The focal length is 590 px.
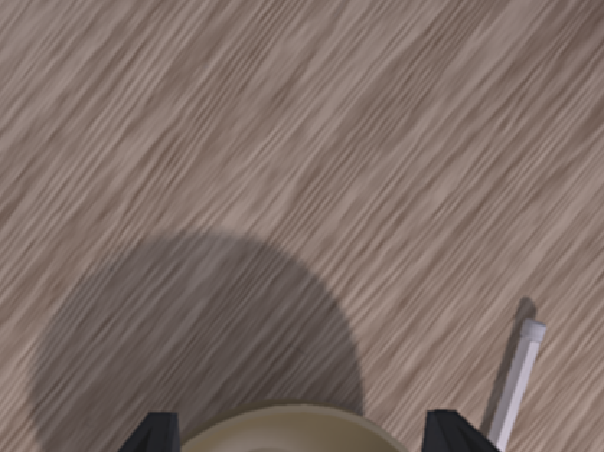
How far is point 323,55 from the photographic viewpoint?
0.265 m

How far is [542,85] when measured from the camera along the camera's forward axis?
0.294m

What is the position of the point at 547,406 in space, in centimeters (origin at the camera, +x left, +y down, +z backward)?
(-12.8, 9.5, -31.9)

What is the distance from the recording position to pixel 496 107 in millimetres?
289

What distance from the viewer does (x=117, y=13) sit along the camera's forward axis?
241mm

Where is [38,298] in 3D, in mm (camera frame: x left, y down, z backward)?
(116, 32, -248)

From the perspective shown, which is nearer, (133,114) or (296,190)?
(133,114)

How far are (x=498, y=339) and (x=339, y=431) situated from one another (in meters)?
0.096

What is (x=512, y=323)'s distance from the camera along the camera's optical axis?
30.7cm

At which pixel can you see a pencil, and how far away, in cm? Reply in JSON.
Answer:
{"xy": [516, 382], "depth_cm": 30.1}

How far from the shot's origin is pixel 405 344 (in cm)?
29.4

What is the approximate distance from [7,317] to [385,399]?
183mm

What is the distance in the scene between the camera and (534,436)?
0.319 m

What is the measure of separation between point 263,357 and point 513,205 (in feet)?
0.471

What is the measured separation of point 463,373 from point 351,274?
81mm

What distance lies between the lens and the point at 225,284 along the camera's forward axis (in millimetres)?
268
